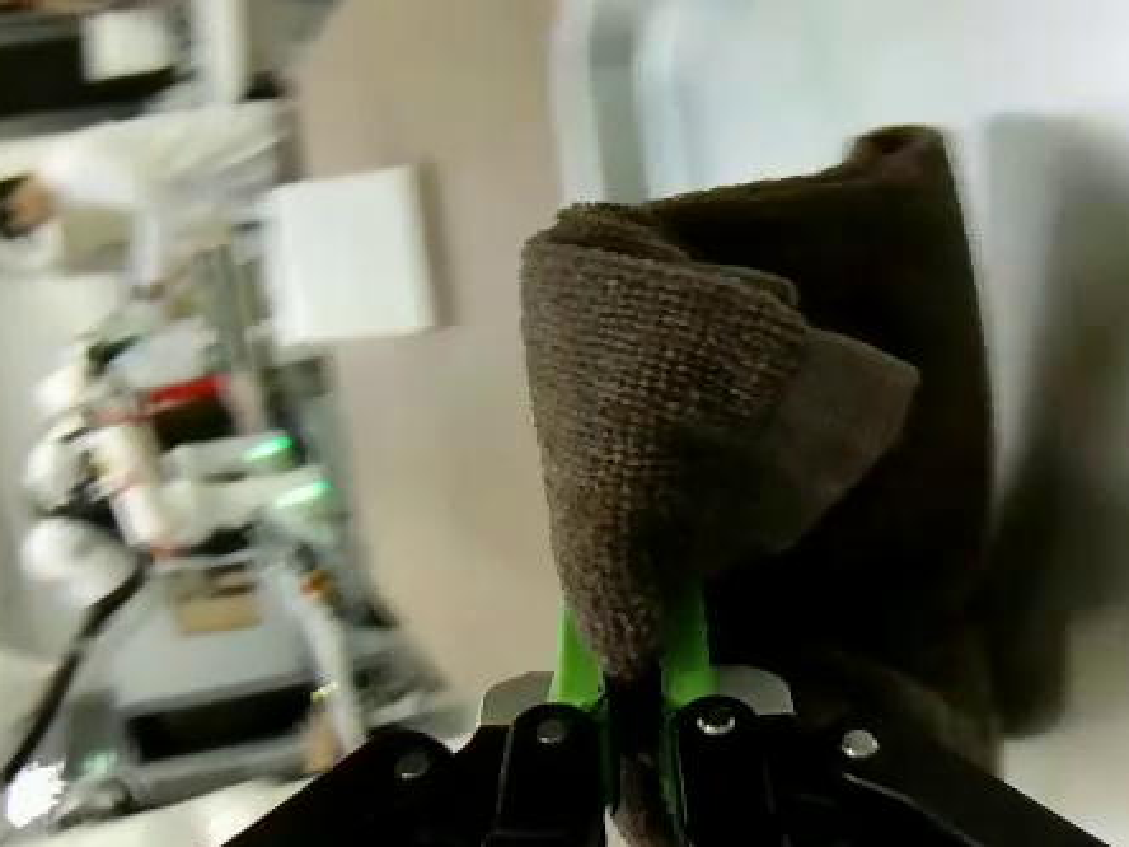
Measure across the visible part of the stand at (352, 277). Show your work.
Real size ≈ 10.7 cm
Endpoints: (341, 177), (360, 339)
Size in pixels = √((360 − 341)² + (339 − 177)²) = 163 px
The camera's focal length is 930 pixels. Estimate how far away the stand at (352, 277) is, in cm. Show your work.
Distance = focal length × real size / size in pixels = 930 × 10.7 / 163 = 61.0 cm
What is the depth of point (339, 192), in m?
0.587
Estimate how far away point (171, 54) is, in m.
4.165
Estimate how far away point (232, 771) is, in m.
4.922
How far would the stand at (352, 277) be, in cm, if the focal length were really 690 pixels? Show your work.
Distance = focal length × real size / size in pixels = 690 × 10.7 / 163 = 45.3 cm
